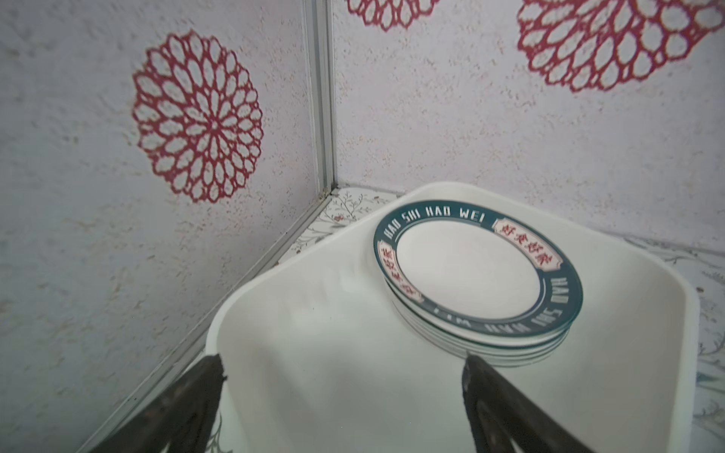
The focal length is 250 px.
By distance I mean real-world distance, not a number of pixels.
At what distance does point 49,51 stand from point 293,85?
289 millimetres

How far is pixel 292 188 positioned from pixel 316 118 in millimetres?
133

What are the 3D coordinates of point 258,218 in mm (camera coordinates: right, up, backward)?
(-129, 9, -399)

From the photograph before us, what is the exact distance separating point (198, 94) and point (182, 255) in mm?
167

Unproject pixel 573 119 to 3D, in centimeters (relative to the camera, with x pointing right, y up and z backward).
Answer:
(32.9, 13.9, -35.6)

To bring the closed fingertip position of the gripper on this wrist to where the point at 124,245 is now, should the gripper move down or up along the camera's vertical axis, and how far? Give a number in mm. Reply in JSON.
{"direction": "up", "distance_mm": 33}

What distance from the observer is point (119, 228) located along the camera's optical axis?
0.758ft

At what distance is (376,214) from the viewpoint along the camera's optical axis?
30.2 centimetres

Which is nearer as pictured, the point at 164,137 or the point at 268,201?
the point at 164,137

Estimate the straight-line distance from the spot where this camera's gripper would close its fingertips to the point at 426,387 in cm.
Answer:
16.1

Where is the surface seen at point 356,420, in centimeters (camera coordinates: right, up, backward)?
(1.2, -14.4, -19.7)

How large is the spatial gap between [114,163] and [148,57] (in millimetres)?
93

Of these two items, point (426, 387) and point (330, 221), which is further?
point (330, 221)

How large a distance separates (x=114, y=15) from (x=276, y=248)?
1.041 ft

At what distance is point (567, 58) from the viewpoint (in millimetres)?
329

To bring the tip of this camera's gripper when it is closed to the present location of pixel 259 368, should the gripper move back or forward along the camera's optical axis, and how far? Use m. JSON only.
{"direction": "forward", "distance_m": 0.119}

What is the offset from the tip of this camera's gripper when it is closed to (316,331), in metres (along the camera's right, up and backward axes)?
(-0.025, -0.051, -0.163)

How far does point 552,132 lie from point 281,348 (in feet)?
1.504

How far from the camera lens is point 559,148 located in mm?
379

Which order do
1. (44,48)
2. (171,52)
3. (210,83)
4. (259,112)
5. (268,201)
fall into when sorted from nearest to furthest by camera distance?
(44,48) < (171,52) < (210,83) < (259,112) < (268,201)

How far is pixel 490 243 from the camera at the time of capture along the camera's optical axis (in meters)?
0.284

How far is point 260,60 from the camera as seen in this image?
13.23 inches

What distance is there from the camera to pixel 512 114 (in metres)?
0.381

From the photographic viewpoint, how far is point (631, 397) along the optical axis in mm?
169

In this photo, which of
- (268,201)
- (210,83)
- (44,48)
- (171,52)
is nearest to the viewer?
(44,48)

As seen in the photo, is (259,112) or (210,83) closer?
(210,83)

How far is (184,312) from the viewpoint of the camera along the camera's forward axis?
30.5 cm
